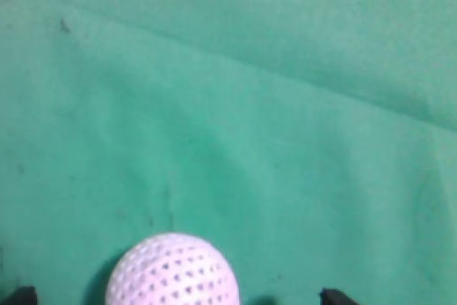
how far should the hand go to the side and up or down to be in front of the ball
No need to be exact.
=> 1 millimetre to the left, then 4 millimetres down
